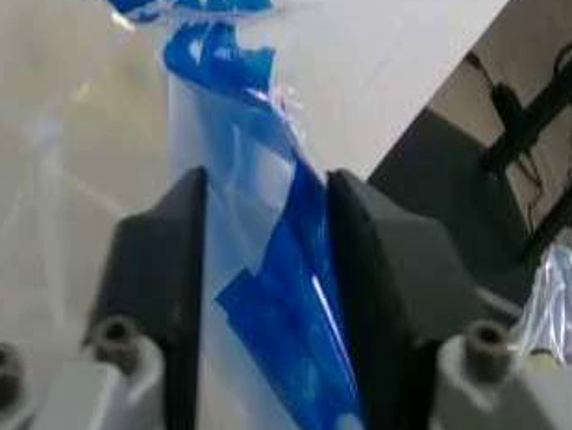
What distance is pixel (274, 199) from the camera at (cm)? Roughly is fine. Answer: 15 centimeters
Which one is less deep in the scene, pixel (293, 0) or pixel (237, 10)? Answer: Pixel (237, 10)
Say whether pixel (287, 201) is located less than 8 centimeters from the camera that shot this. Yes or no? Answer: No
